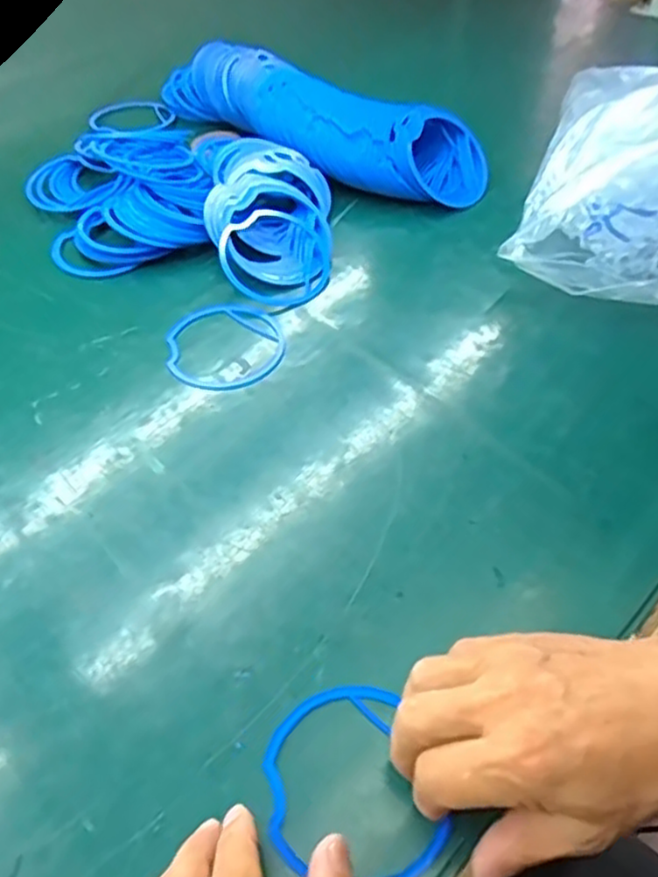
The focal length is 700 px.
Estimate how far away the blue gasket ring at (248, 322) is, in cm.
54.7
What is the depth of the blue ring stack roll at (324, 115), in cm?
71.6
